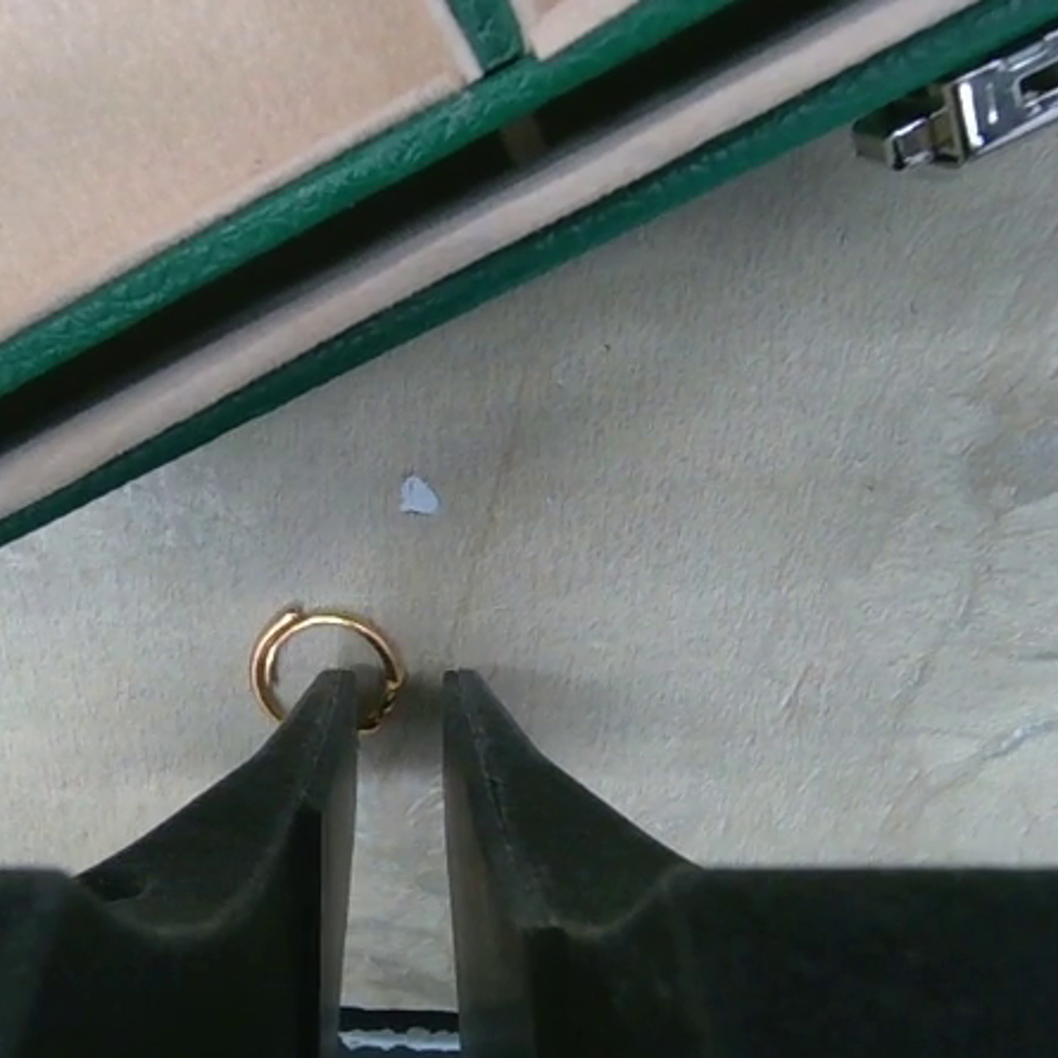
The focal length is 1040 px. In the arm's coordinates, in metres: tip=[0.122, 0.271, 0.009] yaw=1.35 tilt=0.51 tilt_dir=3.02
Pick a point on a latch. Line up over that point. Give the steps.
Latch: pixel (1023, 91)
Going straight down, the gripper lands at: (399, 683)
Gap right in the picture ≈ 0.044 m
Gap up in the picture ≈ 0.075 m
Picture right, in the arm's axes = (cos(yaw), sin(yaw)) = (cos(1.35), sin(1.35)) = (0.219, 0.976)
Picture up, in the arm's axes = (-sin(yaw), cos(yaw)) = (-0.976, 0.219)
Move = gap right · picture right + gap up · picture up = 0.044 · (0.219, 0.976) + 0.075 · (-0.976, 0.219) = (-0.064, 0.059) m
Goal = tip + move = (0.122, 0.271) + (-0.064, 0.059) = (0.058, 0.330) m
Length of the move = √((-0.064)² + 0.059²) = 0.087 m
Lined up before moving (within 0.02 m)? 0.087 ≥ 0.02, so no
